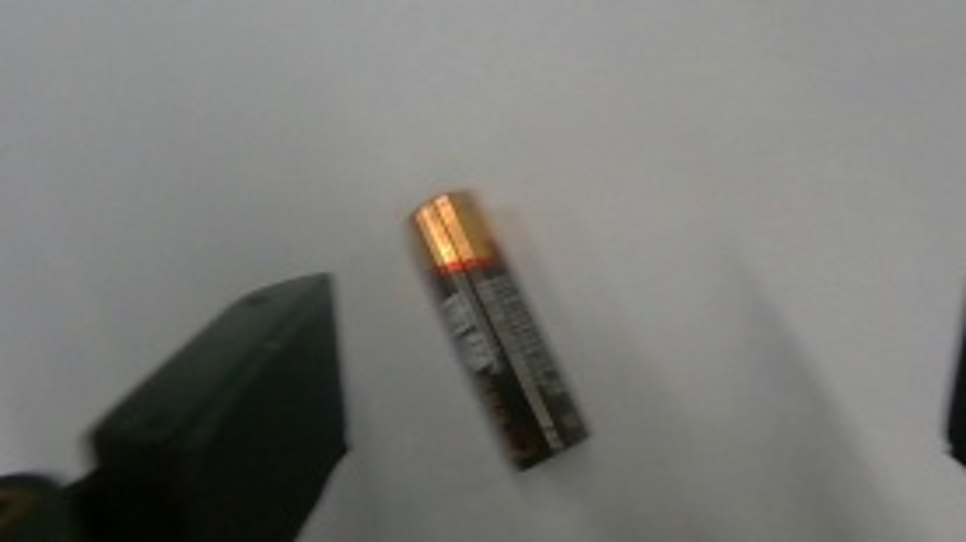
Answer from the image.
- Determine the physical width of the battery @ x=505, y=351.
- 0.5 in
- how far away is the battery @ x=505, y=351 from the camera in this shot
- 5.0 in
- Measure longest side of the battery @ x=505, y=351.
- 1.9 in
